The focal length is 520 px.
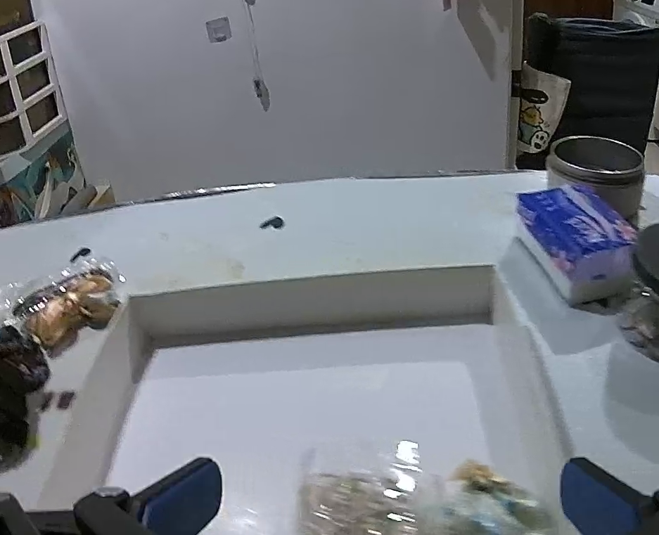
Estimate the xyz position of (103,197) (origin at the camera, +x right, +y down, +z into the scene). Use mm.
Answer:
(-643, -209, 1381)

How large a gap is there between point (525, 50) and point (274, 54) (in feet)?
1.998

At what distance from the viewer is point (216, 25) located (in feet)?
3.739

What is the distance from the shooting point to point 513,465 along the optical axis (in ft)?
1.020

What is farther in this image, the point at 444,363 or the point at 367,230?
the point at 367,230

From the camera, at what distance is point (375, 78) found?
1187 mm

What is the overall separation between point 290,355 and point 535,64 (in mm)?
1092

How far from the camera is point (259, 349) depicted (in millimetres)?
437

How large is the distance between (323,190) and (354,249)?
0.146 m

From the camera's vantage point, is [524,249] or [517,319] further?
[524,249]

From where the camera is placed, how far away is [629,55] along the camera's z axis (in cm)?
110.1

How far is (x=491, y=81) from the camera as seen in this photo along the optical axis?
3.806 ft

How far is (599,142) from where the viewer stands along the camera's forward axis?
563 millimetres

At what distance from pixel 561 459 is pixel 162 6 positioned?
4.122 ft

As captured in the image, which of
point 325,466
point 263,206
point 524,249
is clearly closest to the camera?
point 325,466

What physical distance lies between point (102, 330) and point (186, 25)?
920 mm

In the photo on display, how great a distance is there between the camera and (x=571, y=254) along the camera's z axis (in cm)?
41.1

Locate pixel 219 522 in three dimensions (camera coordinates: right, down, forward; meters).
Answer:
(-0.077, 0.164, 0.310)

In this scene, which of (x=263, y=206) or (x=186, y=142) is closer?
(x=263, y=206)

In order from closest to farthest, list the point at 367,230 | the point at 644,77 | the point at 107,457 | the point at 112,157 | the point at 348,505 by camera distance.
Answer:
the point at 348,505
the point at 107,457
the point at 367,230
the point at 644,77
the point at 112,157

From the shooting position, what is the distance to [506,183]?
2.015ft

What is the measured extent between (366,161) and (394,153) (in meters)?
0.074

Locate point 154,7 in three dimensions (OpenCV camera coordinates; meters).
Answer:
(-0.437, -0.637, 1.113)
